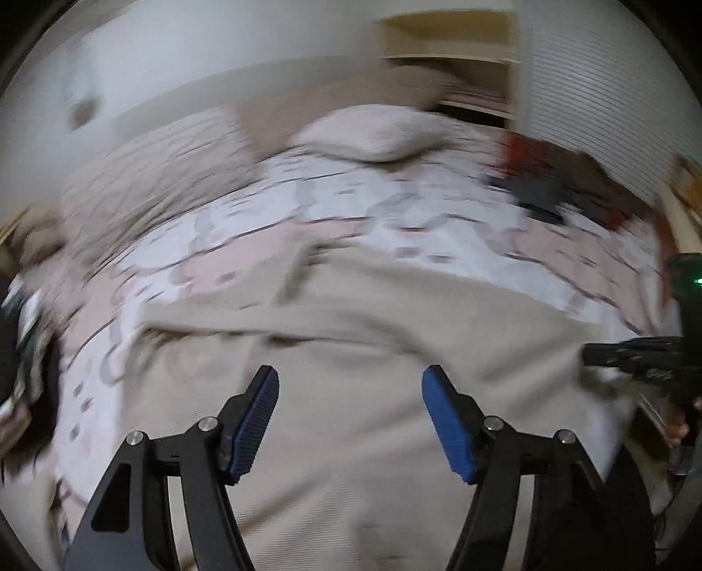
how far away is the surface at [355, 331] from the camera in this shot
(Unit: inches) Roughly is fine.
12
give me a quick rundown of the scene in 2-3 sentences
A wrist or hand-held gripper with two blue-padded fingers is pointed at a bed where a long-sleeved beige garment is spread out. Pillows sit along the back of the bed, with a shelf behind them and some dark and reddish fabric piled on the right. Part of another black gripper and someone's fingers show at the right edge, and the image is a bit blurry.
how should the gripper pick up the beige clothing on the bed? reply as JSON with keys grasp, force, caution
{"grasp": "pinch a fold or an edge of the fabric", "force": "light but firm enough not to slip", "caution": "avoid grabbing the bedding underneath and don't stretch the knit"}
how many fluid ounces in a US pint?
A US pint is 16 US fluid ounces.
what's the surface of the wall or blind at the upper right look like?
Fine horizontal lines
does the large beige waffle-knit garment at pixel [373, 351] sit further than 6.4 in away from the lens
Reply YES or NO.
YES
